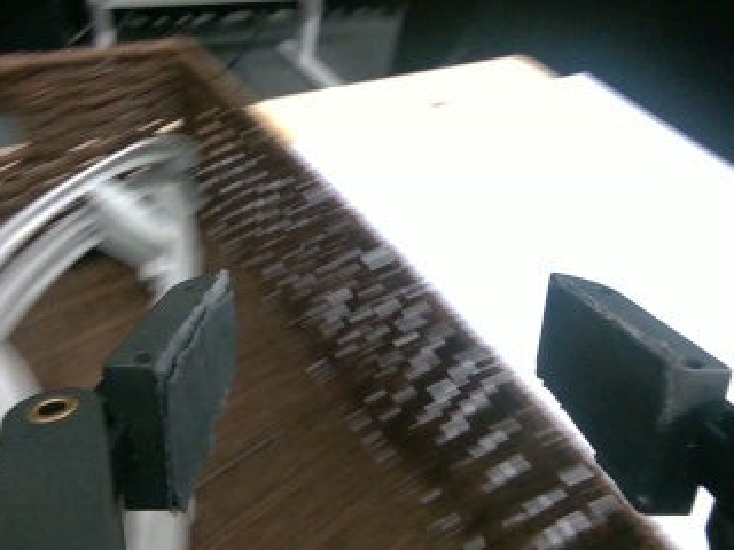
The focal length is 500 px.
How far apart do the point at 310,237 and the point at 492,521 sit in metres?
0.155

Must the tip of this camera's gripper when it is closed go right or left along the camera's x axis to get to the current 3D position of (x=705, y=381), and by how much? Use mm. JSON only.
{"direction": "right", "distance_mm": 42}

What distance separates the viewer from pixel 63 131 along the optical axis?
266mm

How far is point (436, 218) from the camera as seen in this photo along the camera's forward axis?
1.381 ft

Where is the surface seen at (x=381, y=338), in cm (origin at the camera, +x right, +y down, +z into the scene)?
(0.7, 3.0, 23.6)

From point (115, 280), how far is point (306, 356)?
0.126 metres

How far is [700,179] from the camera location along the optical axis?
1.910ft

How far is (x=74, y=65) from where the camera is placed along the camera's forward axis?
247mm

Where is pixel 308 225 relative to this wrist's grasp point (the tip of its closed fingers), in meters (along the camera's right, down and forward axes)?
(-0.034, -0.031, 0.134)

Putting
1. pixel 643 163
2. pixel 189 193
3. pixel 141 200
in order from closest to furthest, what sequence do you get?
1. pixel 141 200
2. pixel 189 193
3. pixel 643 163

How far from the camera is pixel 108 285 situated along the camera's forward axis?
0.292 meters

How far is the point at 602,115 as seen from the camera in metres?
0.639

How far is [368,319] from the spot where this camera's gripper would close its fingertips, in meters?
0.126

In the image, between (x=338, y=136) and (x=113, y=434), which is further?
(x=338, y=136)

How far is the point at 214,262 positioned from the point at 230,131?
0.090 m

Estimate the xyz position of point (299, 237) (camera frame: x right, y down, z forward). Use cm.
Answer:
(-3.6, -2.0, 25.8)

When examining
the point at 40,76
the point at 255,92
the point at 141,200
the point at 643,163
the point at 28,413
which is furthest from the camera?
the point at 255,92

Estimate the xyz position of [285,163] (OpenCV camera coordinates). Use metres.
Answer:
(-0.040, -0.055, 0.243)

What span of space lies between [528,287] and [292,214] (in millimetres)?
215

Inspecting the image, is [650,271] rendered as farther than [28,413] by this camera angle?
Yes

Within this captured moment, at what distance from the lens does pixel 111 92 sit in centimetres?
26.9

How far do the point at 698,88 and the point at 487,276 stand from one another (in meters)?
0.669

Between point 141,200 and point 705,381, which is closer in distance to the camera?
point 705,381

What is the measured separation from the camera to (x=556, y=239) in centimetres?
43.9

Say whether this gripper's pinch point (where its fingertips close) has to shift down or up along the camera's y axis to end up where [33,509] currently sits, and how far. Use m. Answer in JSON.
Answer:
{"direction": "down", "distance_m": 0.017}

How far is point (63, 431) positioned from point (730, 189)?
70.2 centimetres

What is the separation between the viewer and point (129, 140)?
0.296 meters
